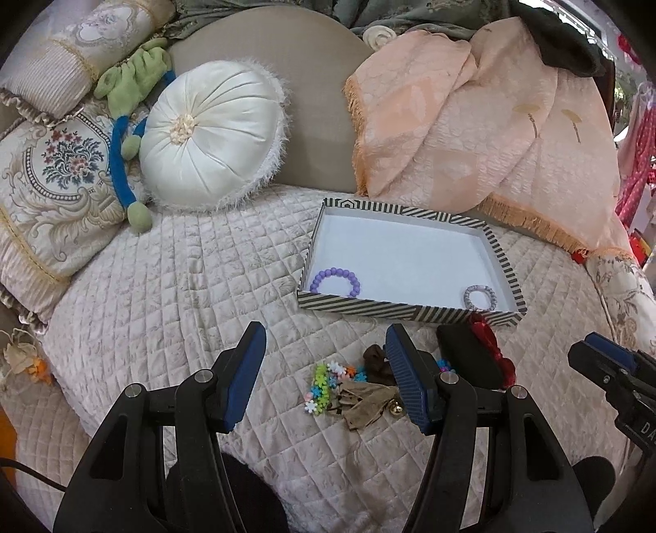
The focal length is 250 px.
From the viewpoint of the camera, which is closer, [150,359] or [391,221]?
[150,359]

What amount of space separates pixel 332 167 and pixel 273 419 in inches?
20.78

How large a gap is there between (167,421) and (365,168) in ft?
1.731

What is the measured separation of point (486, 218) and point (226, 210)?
1.880 ft

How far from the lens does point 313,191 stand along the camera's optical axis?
22.95 inches

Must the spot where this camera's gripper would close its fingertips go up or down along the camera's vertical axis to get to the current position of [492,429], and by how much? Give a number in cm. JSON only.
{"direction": "down", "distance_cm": 1.9}

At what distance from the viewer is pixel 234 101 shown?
1.308 feet

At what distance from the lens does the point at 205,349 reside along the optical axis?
0.883 ft

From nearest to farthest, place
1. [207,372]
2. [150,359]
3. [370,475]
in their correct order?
1. [207,372]
2. [370,475]
3. [150,359]

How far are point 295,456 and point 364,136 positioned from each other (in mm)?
514

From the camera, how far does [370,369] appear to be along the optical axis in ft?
0.804

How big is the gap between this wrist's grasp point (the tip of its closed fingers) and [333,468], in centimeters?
16.3

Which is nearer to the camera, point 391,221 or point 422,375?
point 422,375

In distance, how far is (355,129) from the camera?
48.9 cm

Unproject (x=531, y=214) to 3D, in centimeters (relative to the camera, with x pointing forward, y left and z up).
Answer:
(42.6, -47.3, 12.4)

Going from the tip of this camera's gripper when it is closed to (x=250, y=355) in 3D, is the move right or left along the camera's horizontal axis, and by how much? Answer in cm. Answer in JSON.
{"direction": "left", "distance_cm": 2.9}

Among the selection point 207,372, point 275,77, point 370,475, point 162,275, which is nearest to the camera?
point 207,372

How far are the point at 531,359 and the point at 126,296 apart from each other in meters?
0.631

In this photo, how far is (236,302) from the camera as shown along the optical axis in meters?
0.328

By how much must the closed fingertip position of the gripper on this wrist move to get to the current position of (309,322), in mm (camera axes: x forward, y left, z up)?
(179, 18, -31)

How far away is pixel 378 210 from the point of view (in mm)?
455

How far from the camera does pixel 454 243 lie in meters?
0.426

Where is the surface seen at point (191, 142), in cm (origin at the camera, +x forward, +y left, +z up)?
(42.4, 27.6, 26.1)

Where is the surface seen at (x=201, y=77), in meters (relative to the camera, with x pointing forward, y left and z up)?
(0.383, 0.268, 0.416)

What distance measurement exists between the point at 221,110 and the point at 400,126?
354 millimetres

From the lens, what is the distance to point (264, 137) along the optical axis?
0.436 meters
